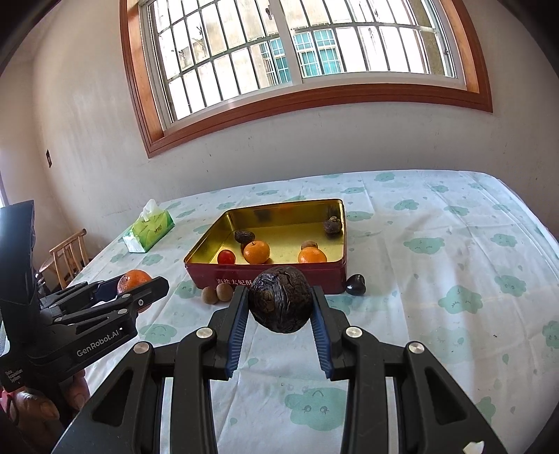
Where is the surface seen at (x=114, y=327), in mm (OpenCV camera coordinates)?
(-100, 55, 94)

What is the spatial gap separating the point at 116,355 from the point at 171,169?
90.5 cm

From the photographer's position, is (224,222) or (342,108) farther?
(342,108)

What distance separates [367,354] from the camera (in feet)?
0.201

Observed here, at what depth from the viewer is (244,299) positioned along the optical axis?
0.345 feet

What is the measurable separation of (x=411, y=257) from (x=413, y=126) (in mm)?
572

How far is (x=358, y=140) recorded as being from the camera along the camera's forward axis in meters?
0.653

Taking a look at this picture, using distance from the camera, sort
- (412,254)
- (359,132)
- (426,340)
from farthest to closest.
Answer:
1. (359,132)
2. (412,254)
3. (426,340)

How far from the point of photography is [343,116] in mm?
622

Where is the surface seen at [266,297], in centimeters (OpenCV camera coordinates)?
(-0.6, 3.1, 10.6)

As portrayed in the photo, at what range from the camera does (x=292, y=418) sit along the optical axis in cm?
14.0

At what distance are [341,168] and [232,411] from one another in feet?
2.481

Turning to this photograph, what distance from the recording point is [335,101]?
1.952ft

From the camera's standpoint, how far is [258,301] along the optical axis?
4.28 inches

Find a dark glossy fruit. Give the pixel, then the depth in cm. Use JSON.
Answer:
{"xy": [355, 284], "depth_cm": 24.2}

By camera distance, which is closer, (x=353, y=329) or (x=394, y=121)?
(x=353, y=329)

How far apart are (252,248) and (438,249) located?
0.298 m

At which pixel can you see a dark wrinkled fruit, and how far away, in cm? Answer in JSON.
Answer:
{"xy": [281, 304], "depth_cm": 10.2}

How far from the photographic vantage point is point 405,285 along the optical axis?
23.6 cm
